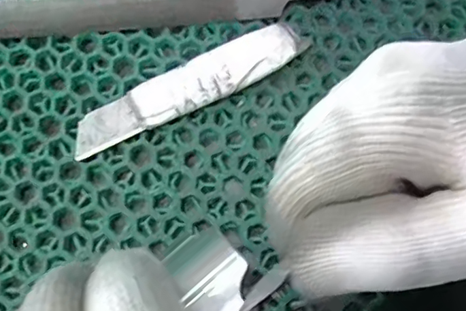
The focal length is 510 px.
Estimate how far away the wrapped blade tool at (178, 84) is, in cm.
23.0
